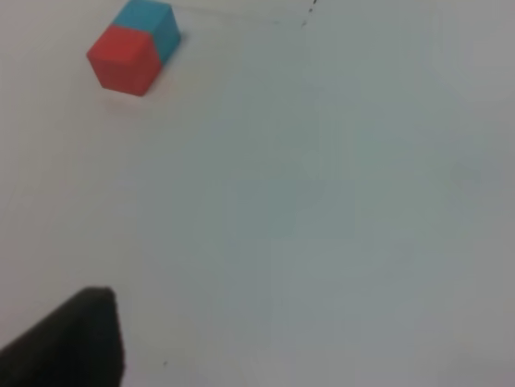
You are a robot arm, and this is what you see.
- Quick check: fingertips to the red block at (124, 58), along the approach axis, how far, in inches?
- 14.8 in.
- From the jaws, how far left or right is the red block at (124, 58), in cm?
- Approximately 13.6 cm to the left.
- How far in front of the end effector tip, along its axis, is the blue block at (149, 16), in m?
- Estimated 0.426 m.
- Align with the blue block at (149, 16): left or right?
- I'm going with left.
